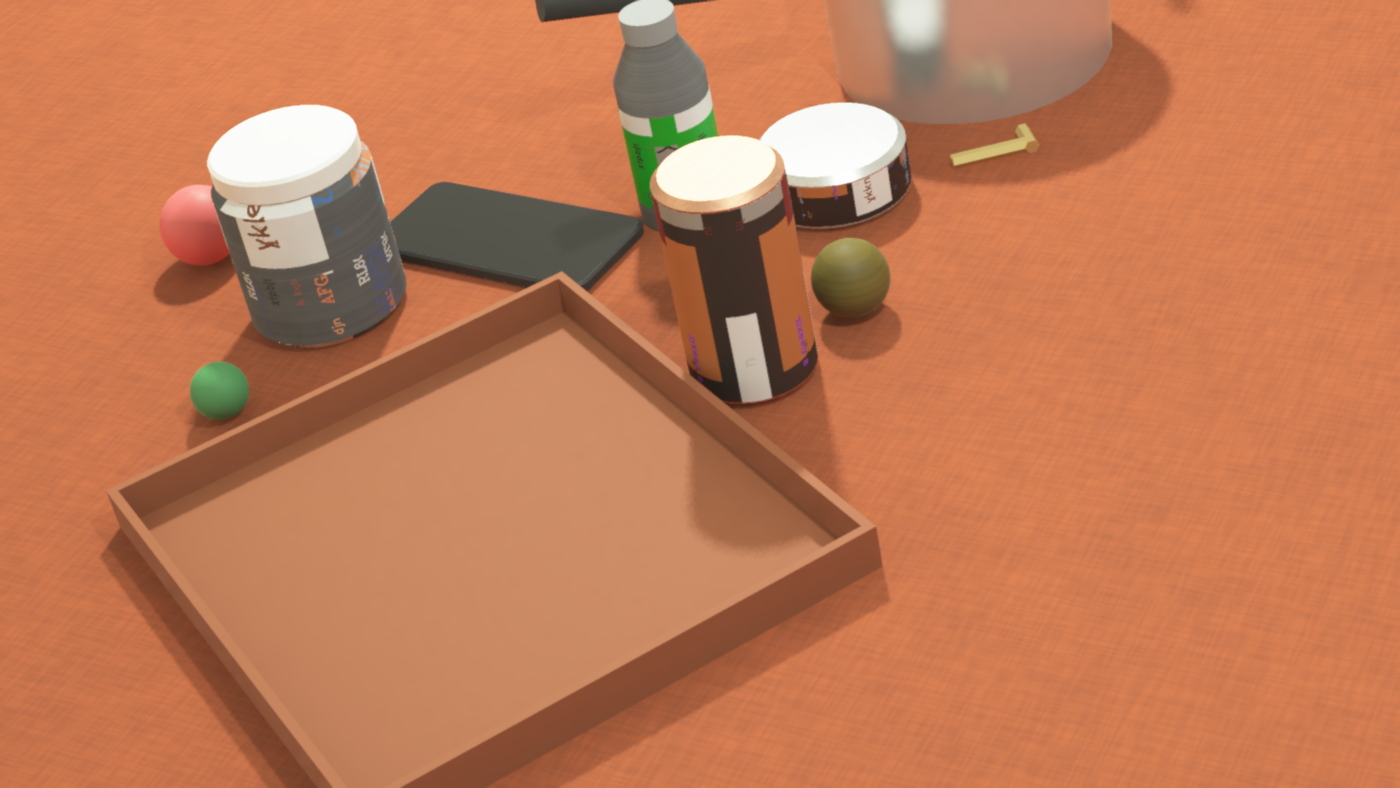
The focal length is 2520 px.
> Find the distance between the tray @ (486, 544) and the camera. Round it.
~1.2 metres
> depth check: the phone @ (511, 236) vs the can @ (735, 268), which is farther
The phone
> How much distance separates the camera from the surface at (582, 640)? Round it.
~1.1 metres
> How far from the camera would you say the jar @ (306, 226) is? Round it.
~1.3 metres
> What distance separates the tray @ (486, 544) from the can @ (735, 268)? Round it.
~0.2 metres
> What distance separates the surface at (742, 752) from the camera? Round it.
~1.1 metres
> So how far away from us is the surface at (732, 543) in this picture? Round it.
~1.2 metres
